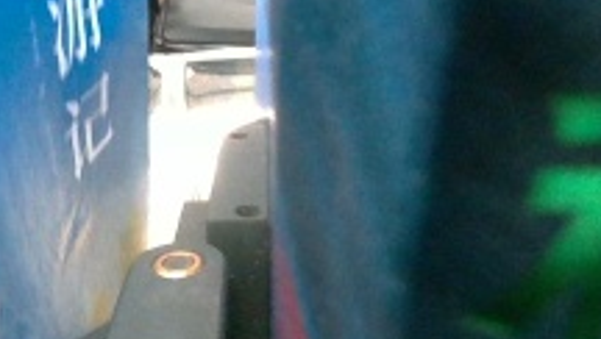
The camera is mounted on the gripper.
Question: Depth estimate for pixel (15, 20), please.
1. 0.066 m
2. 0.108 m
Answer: 2

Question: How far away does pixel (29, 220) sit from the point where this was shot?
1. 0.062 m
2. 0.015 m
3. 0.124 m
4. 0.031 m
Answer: 3

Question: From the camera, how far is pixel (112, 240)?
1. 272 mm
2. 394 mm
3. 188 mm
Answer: 3

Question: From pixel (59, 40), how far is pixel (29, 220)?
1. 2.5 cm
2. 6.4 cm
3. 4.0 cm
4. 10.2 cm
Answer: 3

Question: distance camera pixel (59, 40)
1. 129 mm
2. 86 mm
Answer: 1

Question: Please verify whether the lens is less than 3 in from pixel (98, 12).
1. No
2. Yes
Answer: 1

